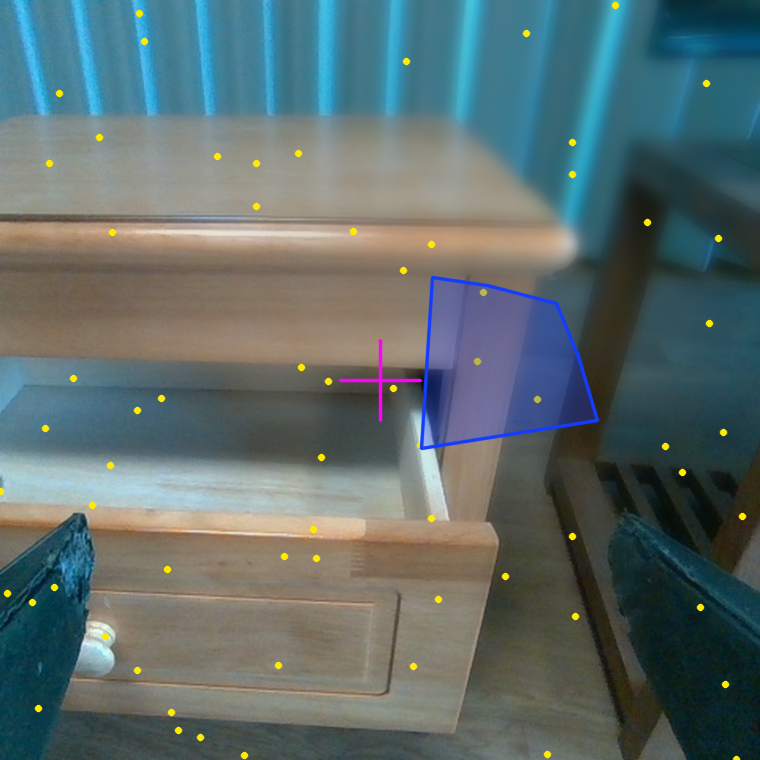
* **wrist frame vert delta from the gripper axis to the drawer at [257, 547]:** 5.0 inches down
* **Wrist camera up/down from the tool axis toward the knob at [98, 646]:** down
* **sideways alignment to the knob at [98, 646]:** 3.8 inches left
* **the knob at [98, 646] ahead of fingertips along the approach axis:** 4.6 inches
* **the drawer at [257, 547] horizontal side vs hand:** left
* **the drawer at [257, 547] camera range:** 10.8 inches
